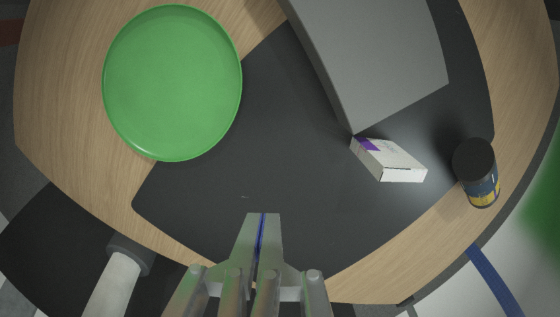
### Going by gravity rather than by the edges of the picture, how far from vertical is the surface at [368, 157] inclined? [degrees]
0°

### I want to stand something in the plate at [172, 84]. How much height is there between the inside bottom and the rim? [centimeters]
0.9 cm

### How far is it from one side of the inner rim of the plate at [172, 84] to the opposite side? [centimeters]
14.6 cm

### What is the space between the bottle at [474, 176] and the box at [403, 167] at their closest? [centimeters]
11.5 cm

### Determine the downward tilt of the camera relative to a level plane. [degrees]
63°

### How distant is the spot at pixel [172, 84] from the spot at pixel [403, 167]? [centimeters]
20.9 cm

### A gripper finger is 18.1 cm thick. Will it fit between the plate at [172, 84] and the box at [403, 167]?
no

